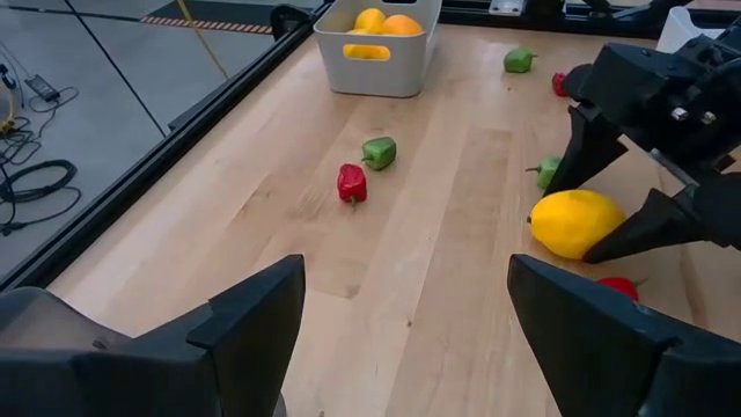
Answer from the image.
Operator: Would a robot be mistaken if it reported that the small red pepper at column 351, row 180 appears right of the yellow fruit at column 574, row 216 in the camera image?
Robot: Yes
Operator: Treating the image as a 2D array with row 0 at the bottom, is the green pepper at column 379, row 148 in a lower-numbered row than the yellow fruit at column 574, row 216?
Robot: No
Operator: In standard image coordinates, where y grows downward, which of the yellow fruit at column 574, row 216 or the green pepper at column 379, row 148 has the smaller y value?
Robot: The green pepper
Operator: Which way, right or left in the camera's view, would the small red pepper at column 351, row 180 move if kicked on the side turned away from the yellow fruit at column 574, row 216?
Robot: Right
